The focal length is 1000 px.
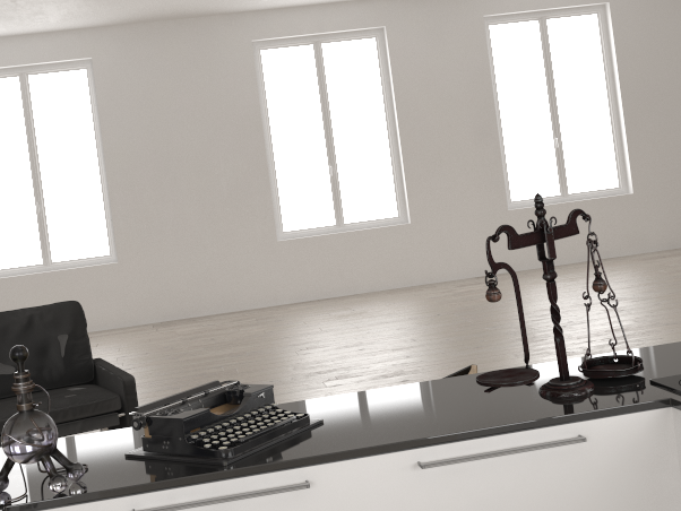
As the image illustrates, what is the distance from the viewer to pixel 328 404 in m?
2.65

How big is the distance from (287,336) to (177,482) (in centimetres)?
803

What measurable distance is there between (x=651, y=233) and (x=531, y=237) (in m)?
12.0

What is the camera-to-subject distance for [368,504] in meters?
2.18

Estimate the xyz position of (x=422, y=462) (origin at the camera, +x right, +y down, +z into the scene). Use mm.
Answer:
(176, 446, 2198)

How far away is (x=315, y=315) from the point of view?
451 inches

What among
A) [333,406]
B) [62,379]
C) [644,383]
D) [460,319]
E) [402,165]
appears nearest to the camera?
[644,383]

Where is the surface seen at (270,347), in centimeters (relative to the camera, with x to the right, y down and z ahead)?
(-66, 87, 952)

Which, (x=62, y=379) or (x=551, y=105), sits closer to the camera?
(x=62, y=379)

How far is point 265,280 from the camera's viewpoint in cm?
1294

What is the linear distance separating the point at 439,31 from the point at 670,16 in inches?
128

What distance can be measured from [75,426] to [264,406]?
117 inches

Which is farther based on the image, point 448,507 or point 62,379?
point 62,379

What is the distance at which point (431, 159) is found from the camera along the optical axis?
13252 mm

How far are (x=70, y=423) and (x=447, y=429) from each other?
335 cm

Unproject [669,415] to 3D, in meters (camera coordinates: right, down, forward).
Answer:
(0.73, 0.35, 2.29)

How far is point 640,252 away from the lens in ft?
45.3

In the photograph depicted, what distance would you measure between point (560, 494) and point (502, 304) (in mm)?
8334

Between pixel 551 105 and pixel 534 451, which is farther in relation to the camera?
pixel 551 105

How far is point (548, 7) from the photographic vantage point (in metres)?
13.4

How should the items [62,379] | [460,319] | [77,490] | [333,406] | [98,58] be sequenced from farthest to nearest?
[98,58] → [460,319] → [62,379] → [333,406] → [77,490]

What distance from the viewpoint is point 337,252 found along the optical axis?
13.1m

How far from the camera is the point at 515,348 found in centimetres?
796
